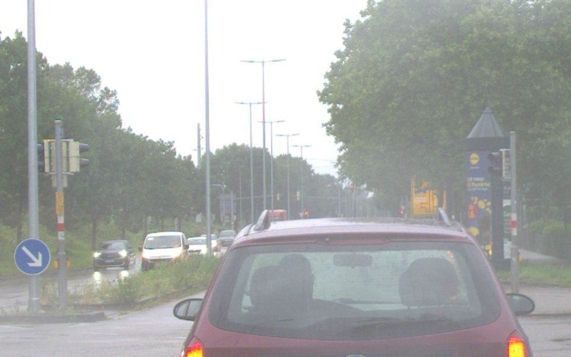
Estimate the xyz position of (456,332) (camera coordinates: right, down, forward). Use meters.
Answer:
(0.69, 0.62, 8.19)

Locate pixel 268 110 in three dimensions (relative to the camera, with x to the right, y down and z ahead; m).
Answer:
(-0.07, -0.27, 8.21)

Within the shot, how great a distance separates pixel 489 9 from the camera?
71377 millimetres

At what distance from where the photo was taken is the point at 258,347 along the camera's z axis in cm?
816

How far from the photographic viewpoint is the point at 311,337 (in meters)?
8.29

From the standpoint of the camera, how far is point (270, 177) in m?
8.28

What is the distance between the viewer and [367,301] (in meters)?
8.19

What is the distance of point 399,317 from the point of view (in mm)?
8257

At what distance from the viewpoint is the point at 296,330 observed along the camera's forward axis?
27.4 feet

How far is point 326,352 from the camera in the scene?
26.9ft

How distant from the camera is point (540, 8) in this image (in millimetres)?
70641
